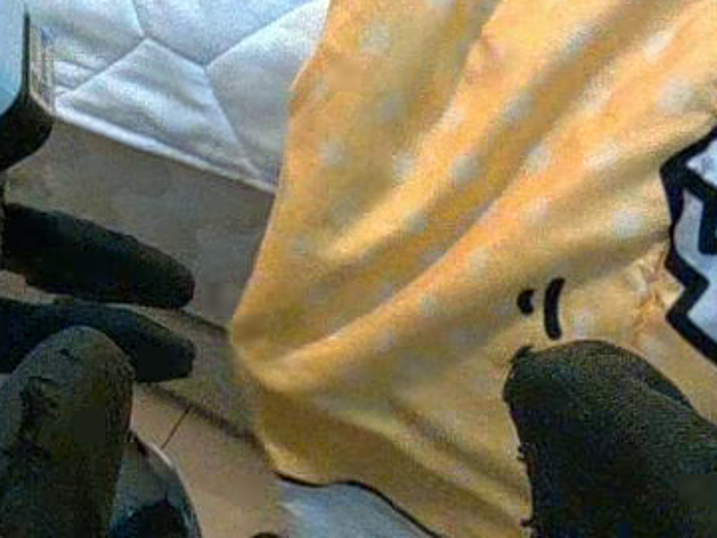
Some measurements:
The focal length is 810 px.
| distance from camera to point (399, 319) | 313 mm |
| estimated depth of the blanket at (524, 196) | 294 mm |
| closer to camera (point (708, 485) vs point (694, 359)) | point (708, 485) |
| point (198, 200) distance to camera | 443 mm |
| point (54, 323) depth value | 222 mm |
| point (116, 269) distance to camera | 272 mm |
